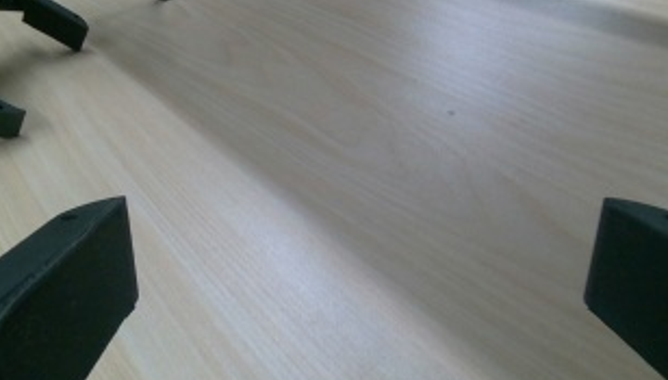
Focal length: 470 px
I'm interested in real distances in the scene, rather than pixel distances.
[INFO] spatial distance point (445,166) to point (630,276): 4.8 in
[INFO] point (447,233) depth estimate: 7.1 in
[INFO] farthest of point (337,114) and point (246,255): Point (337,114)
